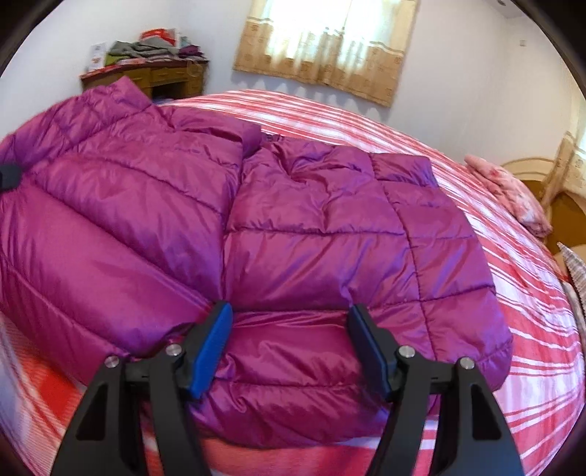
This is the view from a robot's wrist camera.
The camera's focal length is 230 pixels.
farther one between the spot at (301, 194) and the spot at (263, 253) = spot at (301, 194)
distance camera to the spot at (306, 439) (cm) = 7.1
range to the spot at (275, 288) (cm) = 11.3
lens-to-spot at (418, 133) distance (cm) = 161.7
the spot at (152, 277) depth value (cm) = 9.7
